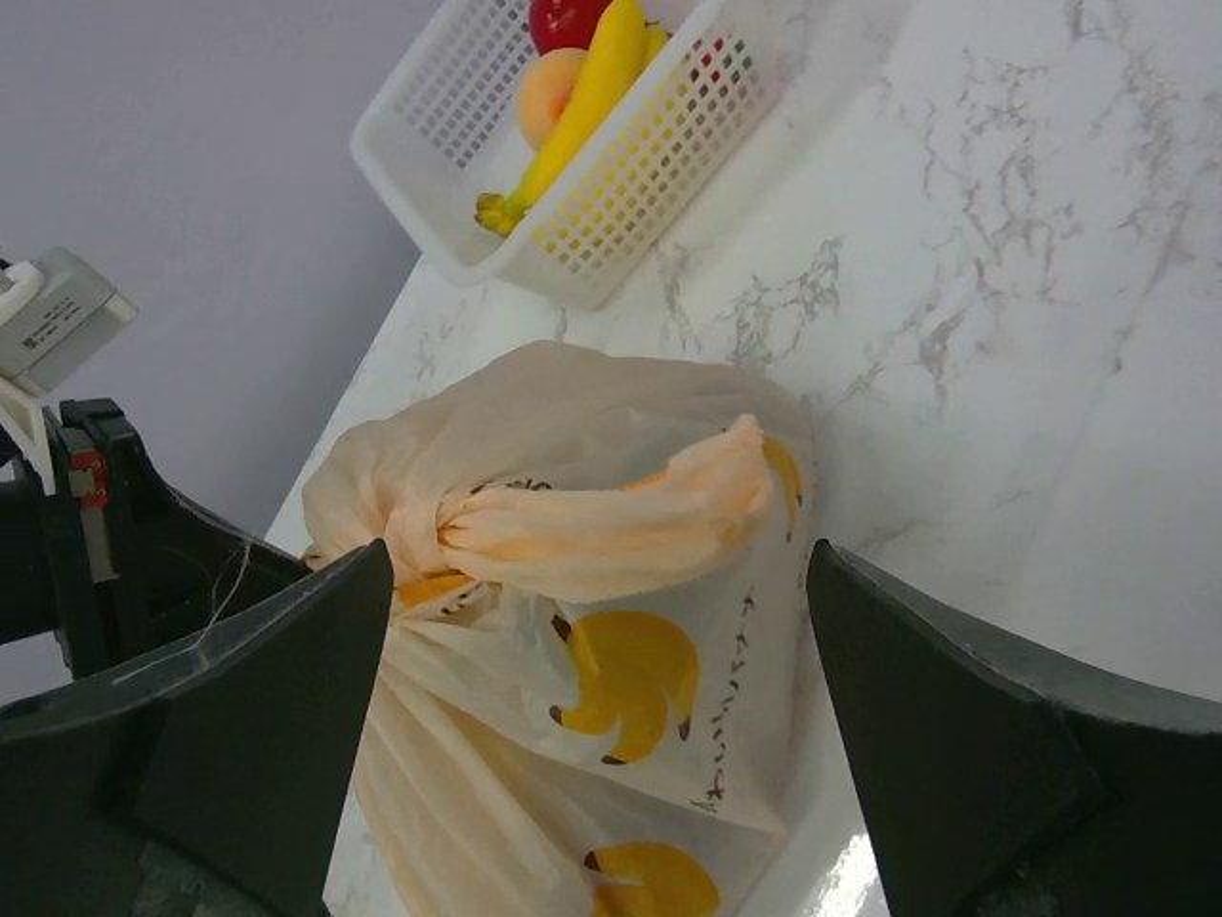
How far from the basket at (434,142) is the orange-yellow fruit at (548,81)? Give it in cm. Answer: About 20.6 cm, straight-line.
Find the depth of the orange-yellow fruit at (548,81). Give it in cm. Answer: Maybe 50.5 cm.
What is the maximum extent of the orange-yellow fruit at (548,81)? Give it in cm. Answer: That's around 6.3 cm.
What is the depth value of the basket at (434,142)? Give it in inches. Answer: That's 26.4 in.
